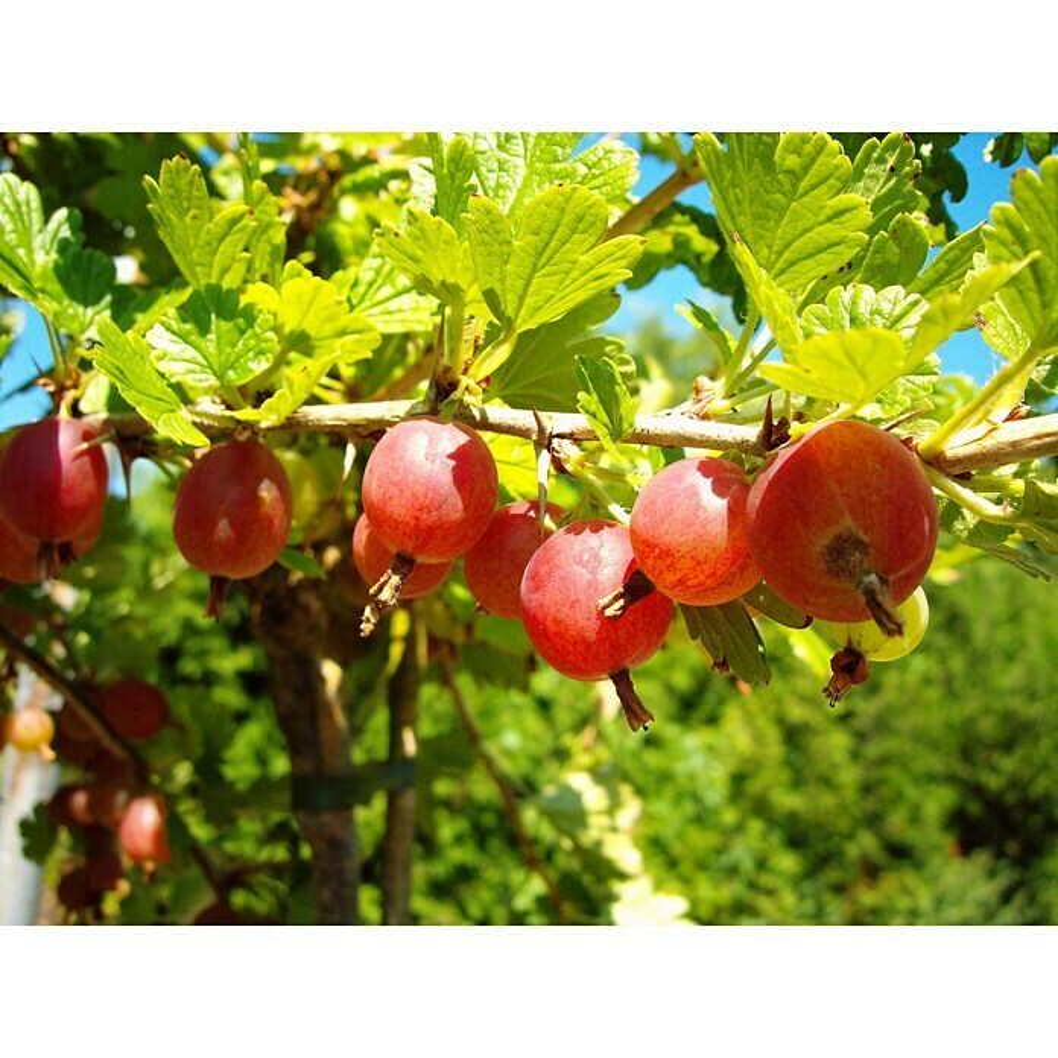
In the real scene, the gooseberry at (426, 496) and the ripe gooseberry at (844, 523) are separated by 2.0 inches, point to point.
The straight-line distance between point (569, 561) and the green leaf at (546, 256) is 1.5 inches.
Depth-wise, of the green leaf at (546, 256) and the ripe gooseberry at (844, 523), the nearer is the ripe gooseberry.
